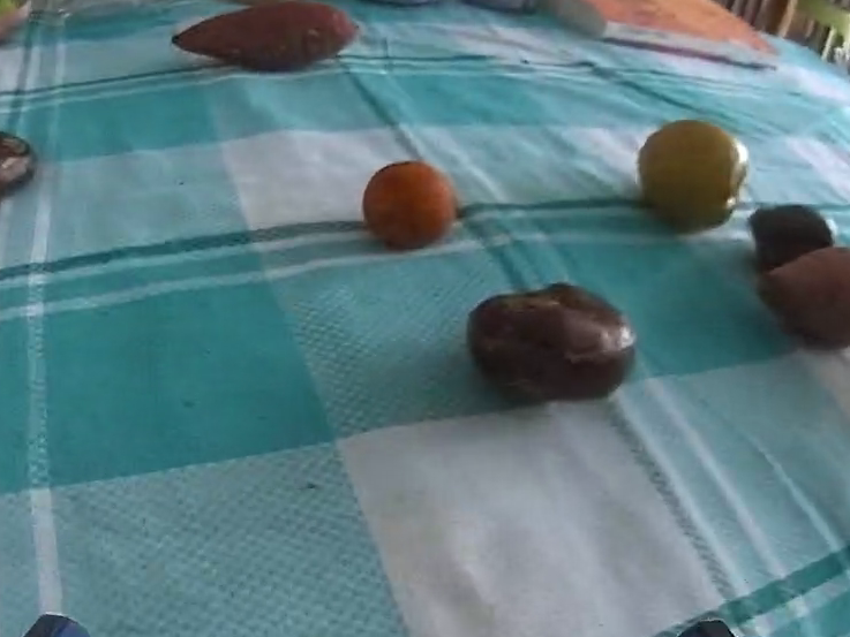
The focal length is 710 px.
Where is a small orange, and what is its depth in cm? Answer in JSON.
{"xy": [408, 207], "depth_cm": 23.5}
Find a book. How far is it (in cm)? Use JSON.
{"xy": [619, 9], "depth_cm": 47.2}
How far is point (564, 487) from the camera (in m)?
0.181
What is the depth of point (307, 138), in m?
0.297
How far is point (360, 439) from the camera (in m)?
0.186
